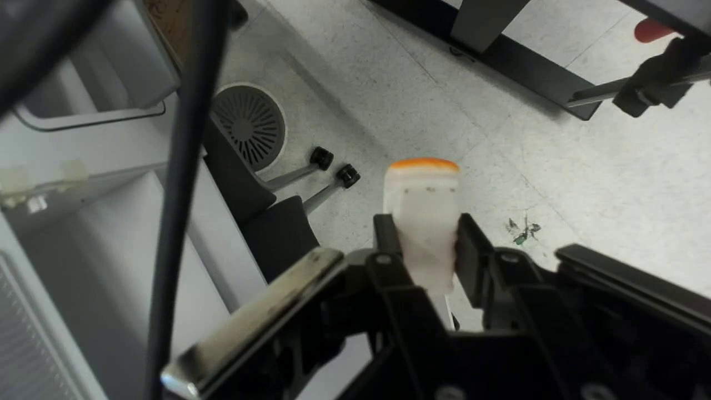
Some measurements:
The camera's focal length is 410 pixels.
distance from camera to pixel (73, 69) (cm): 41
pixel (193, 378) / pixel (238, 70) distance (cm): 106
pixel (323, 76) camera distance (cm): 101
